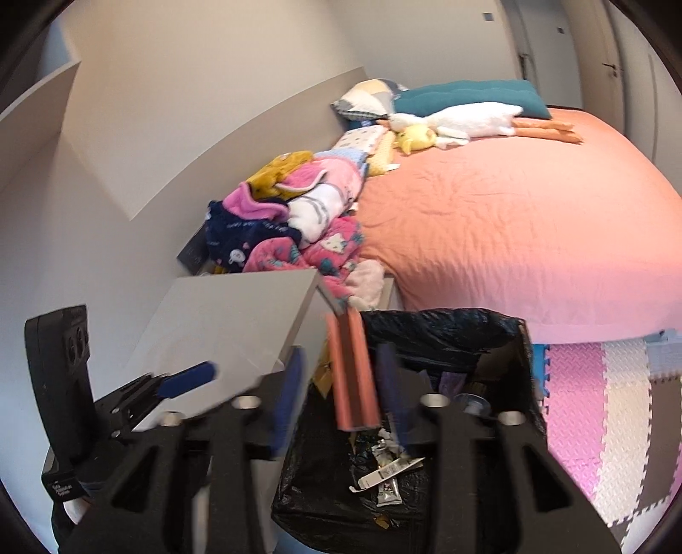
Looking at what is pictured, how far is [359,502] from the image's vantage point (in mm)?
376

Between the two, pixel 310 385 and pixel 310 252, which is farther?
pixel 310 252

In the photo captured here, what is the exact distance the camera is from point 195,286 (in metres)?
0.56

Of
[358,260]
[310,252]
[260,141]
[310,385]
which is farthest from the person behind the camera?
[260,141]

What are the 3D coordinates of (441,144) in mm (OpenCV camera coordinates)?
(496, -706, 1095)

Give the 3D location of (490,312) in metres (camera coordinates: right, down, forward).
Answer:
(0.212, 0.036, 0.330)

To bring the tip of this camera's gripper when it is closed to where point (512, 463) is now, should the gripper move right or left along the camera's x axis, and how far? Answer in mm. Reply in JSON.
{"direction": "right", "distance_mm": 42}

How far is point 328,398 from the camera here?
16.54 inches

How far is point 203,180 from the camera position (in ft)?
2.31

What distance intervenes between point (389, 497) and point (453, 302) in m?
0.57

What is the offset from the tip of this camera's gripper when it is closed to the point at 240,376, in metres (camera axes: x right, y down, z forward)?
(-0.142, 0.089, 0.202)

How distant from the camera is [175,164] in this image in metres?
0.61

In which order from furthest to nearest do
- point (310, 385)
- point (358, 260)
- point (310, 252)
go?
point (358, 260) > point (310, 252) > point (310, 385)

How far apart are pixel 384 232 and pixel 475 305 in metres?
0.37

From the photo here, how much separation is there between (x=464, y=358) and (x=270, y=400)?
1.376ft

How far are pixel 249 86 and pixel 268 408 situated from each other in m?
1.21

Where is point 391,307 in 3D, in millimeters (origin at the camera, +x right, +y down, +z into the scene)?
(141, 61, 746)

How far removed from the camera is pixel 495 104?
3.095ft

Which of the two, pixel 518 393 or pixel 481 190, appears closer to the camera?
pixel 518 393

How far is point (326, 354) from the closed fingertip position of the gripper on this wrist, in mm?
314

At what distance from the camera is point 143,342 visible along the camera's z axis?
507mm

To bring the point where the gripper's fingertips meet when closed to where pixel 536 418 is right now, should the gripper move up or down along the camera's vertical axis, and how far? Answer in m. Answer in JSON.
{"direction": "down", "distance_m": 0.118}

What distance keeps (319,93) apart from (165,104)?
1.04 metres

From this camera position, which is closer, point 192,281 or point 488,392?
point 488,392

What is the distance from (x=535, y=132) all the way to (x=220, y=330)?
61.13 inches

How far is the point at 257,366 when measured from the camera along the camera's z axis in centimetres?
33.3

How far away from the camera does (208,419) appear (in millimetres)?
66
